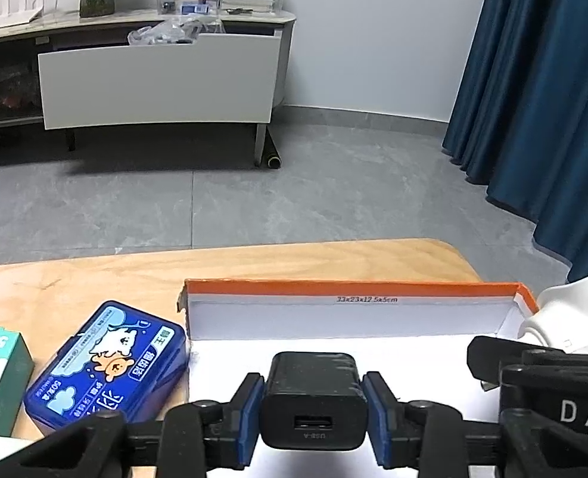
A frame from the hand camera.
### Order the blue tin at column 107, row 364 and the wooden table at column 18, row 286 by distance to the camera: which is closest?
The blue tin.

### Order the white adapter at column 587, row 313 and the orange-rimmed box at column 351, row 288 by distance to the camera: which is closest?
The white adapter.

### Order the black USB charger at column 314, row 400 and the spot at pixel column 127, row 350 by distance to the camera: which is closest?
The black USB charger at column 314, row 400.

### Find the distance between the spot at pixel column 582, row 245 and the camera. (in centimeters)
Approximately 104.7 cm.

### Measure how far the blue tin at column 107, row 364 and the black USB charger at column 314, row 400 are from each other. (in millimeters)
Approximately 142 mm.

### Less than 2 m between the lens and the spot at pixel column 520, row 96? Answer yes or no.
Yes.

